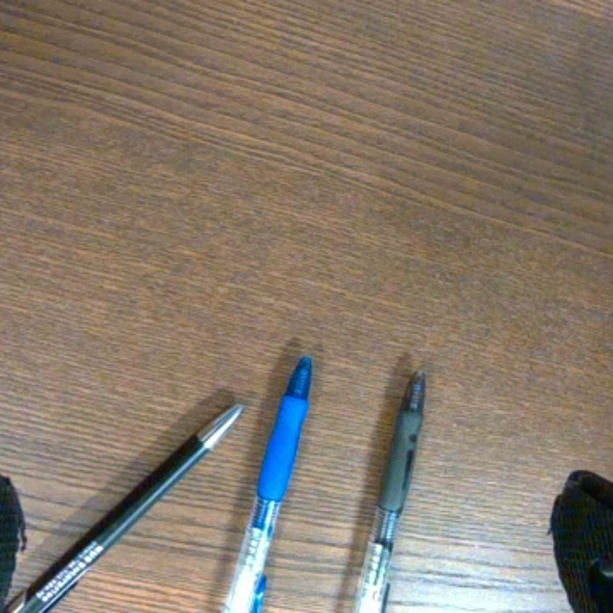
**How much further along its pointing direction must the tool tip go to reach the level of the black pen near (53, 584)? A rough figure will do.**
Approximately 7 cm

**move needed by the fingertips to reach the blue pen near (251, 581), gripper frame
A rough figure will do.**
2 cm left; 12 cm down; 8 cm forward

**does the gripper need to shift right to line up with the black pen near (53, 584)
(yes/no)**
No

